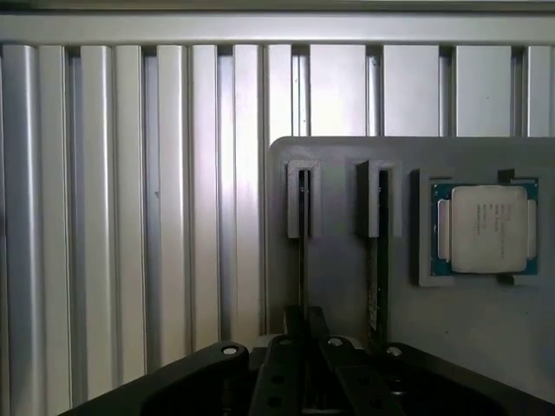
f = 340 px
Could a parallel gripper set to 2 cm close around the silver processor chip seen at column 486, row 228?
No.

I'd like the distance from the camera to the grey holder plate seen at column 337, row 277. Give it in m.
0.175 m.

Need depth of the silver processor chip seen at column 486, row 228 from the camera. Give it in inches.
6.4 in.

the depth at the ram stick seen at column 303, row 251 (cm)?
16.2 cm.

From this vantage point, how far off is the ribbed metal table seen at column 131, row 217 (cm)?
18.1 cm.

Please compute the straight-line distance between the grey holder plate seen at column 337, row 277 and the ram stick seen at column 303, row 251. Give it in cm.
2.7 cm.

